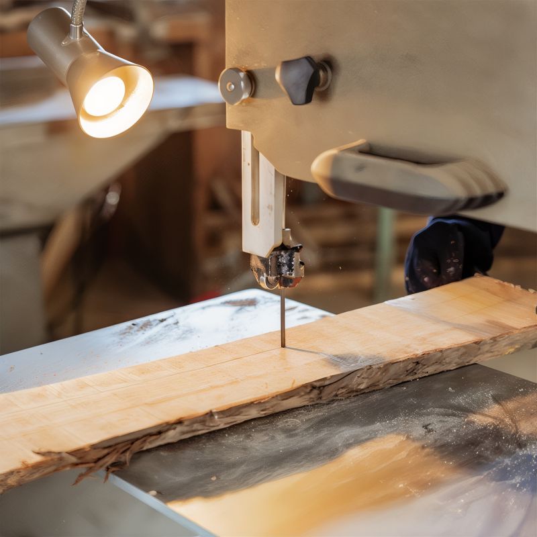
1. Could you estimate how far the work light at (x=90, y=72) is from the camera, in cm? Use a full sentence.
The camera is separated from the work light at (x=90, y=72) by 109.8 cm.
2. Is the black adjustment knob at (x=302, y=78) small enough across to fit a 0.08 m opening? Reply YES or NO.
YES.
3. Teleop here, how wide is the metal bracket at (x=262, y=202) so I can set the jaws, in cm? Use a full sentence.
In reality, the metal bracket at (x=262, y=202) is 3.9 cm wide.
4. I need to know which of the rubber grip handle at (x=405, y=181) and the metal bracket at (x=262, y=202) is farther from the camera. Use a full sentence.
In terms of distance to the camera, between the rubber grip handle at (x=405, y=181) and the metal bracket at (x=262, y=202) the larger belongs to the metal bracket.
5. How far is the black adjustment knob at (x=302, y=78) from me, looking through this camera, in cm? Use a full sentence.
The black adjustment knob at (x=302, y=78) has a depth from the camera of 101.9 cm.
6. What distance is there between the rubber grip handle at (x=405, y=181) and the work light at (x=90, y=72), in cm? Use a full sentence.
In the real scene, the rubber grip handle at (x=405, y=181) and the work light at (x=90, y=72) are separated by 32.5 cm, point to point.
